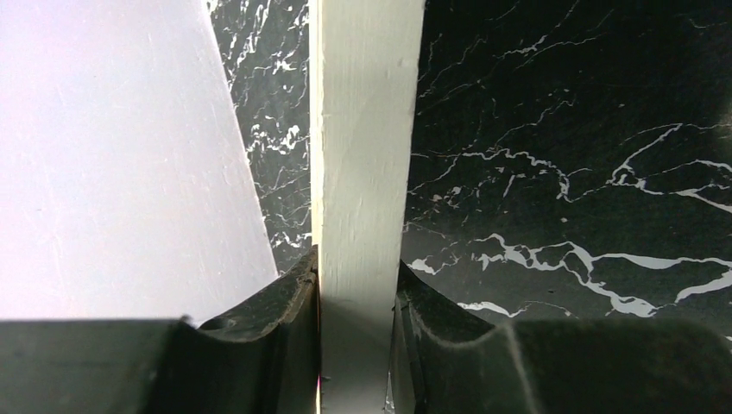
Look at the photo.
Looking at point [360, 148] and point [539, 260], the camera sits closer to point [360, 148].
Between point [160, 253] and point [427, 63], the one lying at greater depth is point [160, 253].
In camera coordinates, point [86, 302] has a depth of 49.2 centimetres.
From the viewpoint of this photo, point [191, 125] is 60.3 centimetres away.
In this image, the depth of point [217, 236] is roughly 59.7 centimetres.
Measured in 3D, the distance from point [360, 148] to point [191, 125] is 59.8 centimetres.
